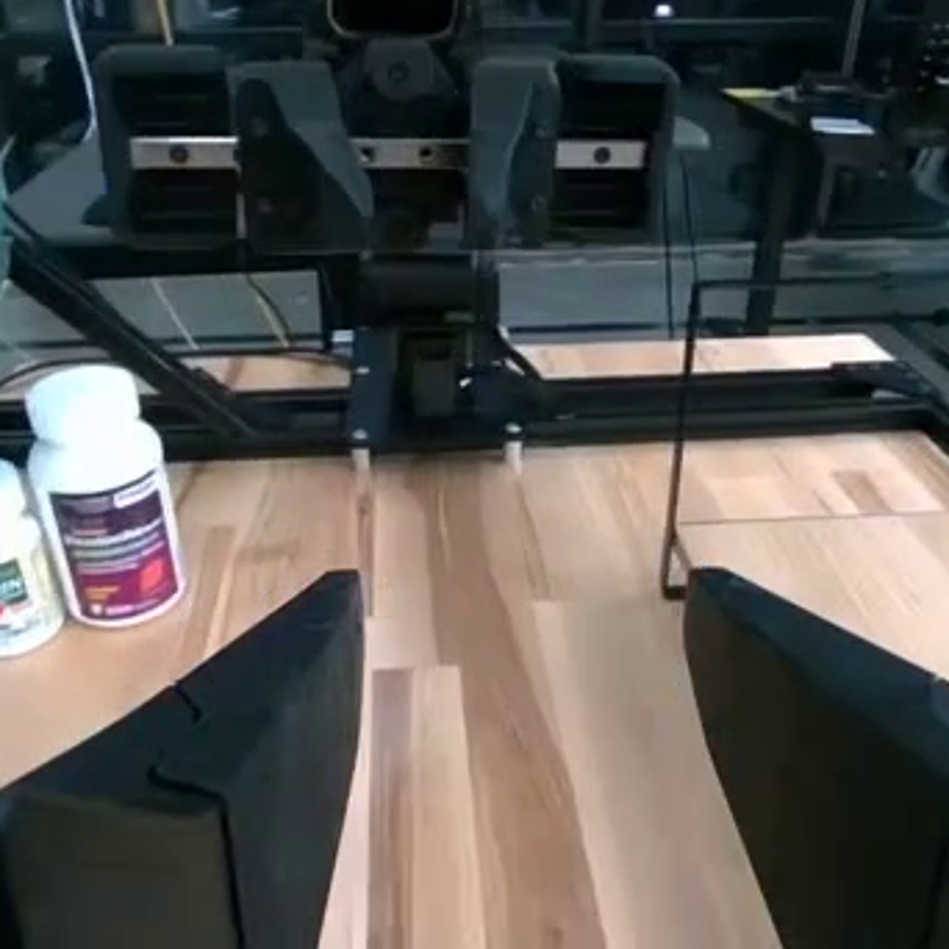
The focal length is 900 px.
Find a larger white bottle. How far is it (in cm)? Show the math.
Position in the image: (98, 481)
Edges: (70, 371), (138, 620)
Size in pixels = sqrt((138 - 70)^2 + (620 - 371)^2) = 258 px
True size ≈ 13.4 cm
Depth = focal length * true size / size in pixels = 900 * 13.4 / 258 = 46.7 cm
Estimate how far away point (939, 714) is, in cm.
6.8
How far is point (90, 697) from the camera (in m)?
0.435
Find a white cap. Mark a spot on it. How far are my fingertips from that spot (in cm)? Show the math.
Where the fingertips would meet: at (540, 605), depth ≈ 10.9 cm
White cap: at (81, 398), depth ≈ 43.3 cm
Forward = object depth - fingertip depth = 43.3 - 10.9 = 32.4 cm
Right of the fingertips ≈ -19.0 cm
Down from the fingertips ≈ -4.5 cm
Straight-line distance = sqrt(forward^2 + right^2 + down^2) = sqrt(32.4^2 + (-19.0)^2 + (-4.5)^2) = 37.8 cm
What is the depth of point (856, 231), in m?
3.355
